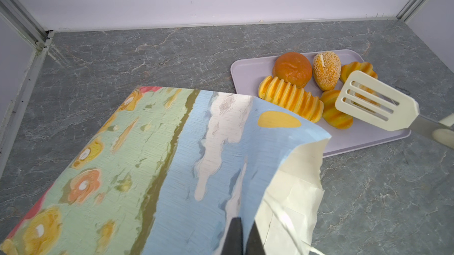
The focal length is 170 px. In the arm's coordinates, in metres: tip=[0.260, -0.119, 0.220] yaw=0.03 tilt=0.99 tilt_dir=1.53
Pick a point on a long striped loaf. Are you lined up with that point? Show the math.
Long striped loaf: at (290, 99)
Where the gripper would land if lowered straight down: (222, 234)
Error right in the image ≈ 0.133 m
Error up in the image ≈ 0.231 m
Image right, in the arm's axes = (cos(yaw), sin(yaw)) = (cos(0.03), sin(0.03)) = (1.000, 0.030)
Image up, in the arm's axes = (-sin(yaw), cos(yaw)) = (-0.030, 1.000)
Move = error right · image right + error up · image up = 0.133 · (1.000, 0.030) + 0.231 · (-0.030, 1.000) = (0.126, 0.235) m
Goal = tip + move = (0.260, -0.119) + (0.126, 0.235) = (0.386, 0.116) m
Length of the move = √(0.126² + 0.235²) = 0.267 m
Lined up (within 0.02 m)? 0.267 ≥ 0.02, so no
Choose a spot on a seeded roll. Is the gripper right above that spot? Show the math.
Seeded roll: at (327, 70)
Where the gripper would land if lowered straight down: (222, 234)
Error right in the image ≈ 0.232 m
Error up in the image ≈ 0.312 m
Image right, in the arm's axes = (cos(yaw), sin(yaw)) = (cos(0.03), sin(0.03)) = (1.000, 0.030)
Image up, in the arm's axes = (-sin(yaw), cos(yaw)) = (-0.030, 1.000)
Move = error right · image right + error up · image up = 0.232 · (1.000, 0.030) + 0.312 · (-0.030, 1.000) = (0.223, 0.319) m
Goal = tip + move = (0.260, -0.119) + (0.223, 0.319) = (0.483, 0.200) m
Length of the move = √(0.223² + 0.319²) = 0.389 m
Lined up (within 0.02 m)? 0.389 ≥ 0.02, so no
